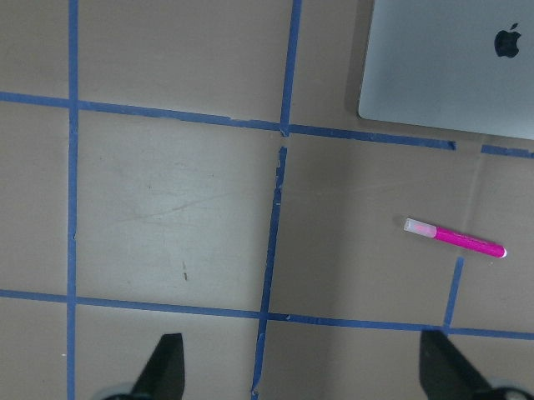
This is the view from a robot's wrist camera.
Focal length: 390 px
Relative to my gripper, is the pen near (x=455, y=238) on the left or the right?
right
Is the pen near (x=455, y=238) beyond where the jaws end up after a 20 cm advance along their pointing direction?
yes
